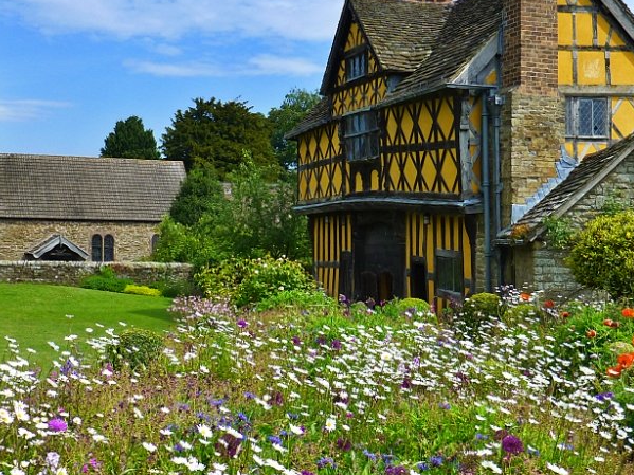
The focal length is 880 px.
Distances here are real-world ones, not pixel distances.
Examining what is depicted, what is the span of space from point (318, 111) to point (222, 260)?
20.3 feet

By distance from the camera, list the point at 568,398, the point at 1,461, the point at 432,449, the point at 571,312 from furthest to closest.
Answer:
the point at 571,312 → the point at 568,398 → the point at 432,449 → the point at 1,461

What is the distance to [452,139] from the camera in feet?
59.0

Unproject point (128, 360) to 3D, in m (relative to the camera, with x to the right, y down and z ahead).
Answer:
(-1.90, 1.24, 9.08)

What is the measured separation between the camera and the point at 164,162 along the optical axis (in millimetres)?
52669

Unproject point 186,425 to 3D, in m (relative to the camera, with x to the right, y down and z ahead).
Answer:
(-0.81, 1.17, 5.55)

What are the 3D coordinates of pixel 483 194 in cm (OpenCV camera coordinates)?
(331, -87, 1749)

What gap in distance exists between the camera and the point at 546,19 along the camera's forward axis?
17.1 metres

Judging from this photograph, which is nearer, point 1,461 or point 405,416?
point 1,461

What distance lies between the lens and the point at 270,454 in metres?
5.27

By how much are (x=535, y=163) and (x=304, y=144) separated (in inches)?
444

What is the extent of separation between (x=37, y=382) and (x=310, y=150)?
20.5m

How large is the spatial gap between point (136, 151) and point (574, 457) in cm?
6425

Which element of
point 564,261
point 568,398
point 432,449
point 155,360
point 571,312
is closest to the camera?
point 432,449

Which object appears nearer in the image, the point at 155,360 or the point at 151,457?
the point at 151,457

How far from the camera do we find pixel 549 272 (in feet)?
52.2

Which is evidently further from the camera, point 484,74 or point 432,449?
point 484,74

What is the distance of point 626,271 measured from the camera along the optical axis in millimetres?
14105

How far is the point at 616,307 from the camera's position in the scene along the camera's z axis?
39.2ft

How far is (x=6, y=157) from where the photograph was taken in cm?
4992

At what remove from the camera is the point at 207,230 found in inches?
1405

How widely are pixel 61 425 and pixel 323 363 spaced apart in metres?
4.29

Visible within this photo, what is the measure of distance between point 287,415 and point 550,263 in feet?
35.7
